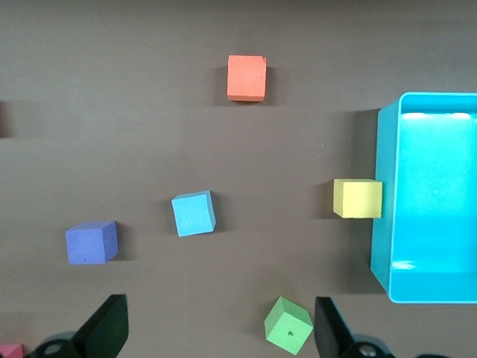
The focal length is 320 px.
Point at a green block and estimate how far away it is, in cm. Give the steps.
Pixel: (287, 322)
Edges: (269, 314), (308, 337)
Apparent size = sqrt((308 - 269)^2 + (337 - 314)^2) = 45 px
Actual size: about 7.9 cm
Distance = focal length * actual size / apparent size = 320 * 7.9 / 45 = 56.2 cm
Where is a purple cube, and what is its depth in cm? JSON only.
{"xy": [91, 240], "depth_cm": 53.2}
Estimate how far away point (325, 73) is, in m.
0.555
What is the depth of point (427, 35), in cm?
54.7
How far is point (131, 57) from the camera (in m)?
0.554
